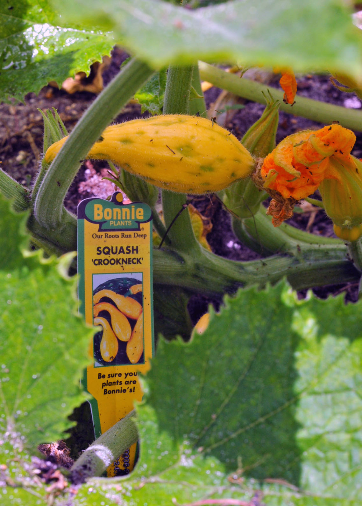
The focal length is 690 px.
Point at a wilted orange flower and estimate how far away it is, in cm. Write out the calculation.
Location: (304, 166)
Endpoints: (268, 210), (345, 128)
Apparent span = sqrt((345 - 268)^2 + (210 - 128)^2) = 112 px
Real span ≈ 6.1 cm
Depth = focal length * real span / apparent span = 690 * 6.1 / 112 = 37.6 cm
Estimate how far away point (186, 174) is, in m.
0.37
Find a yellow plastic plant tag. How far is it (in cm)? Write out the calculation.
Location: (116, 308)
Endpoints: (116, 192), (118, 473)
Apparent span = sqrt((118 - 116)^2 + (473 - 192)^2) = 281 px
Real span ≈ 16.0 cm
Depth = focal length * real span / apparent span = 690 * 16.0 / 281 = 39.3 cm
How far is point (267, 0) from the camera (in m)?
0.24
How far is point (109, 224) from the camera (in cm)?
39.3
